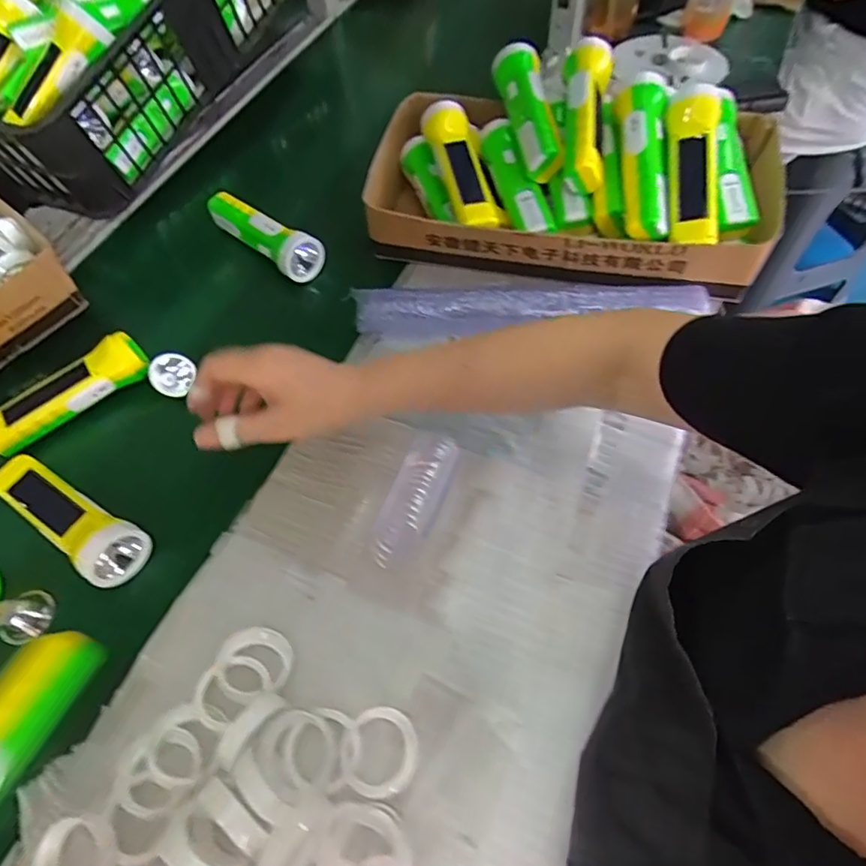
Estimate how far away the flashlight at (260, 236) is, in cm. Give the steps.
Edge pixels: (214, 193), (321, 271)
True size ≈ 15.7 cm
Size in the image = √((321 − 214)² + (271 − 193)²) = 132 px
Focal length ≈ 540 px
Distance from the camera = focal length × true size ÷ size in the image = 540 × 15.7 ÷ 132 = 64.2 cm
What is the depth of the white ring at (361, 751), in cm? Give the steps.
Edge pixels: (380, 706), (380, 800)
True size ≈ 6.7 cm
Size in the image = 800 − 706 = 94 px
Distance from the camera = focal length × true size ÷ size in the image = 540 × 6.7 ÷ 94 = 38.5 cm
